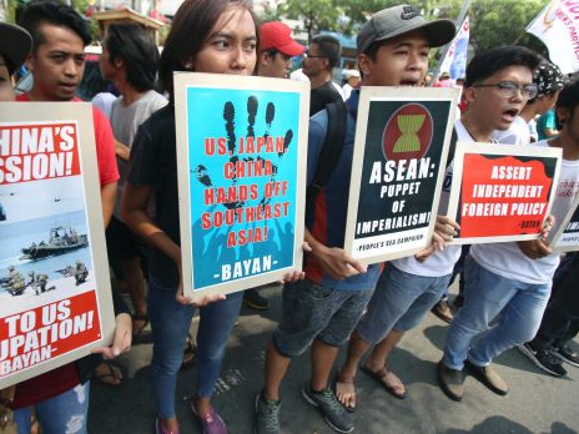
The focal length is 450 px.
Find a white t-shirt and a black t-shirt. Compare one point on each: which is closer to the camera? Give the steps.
White t-shirt: at (451, 250), depth ≈ 181.8 cm
Black t-shirt: at (161, 183), depth ≈ 139.5 cm
Compare the depths: 139.5 < 181.8
Answer: black t-shirt
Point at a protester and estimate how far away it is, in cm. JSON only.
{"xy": [508, 262], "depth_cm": 197.0}
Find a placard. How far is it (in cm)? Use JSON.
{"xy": [238, 178], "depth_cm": 122.1}
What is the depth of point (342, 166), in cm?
146.3
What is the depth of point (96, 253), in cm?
106.8
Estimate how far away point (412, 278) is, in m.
1.811
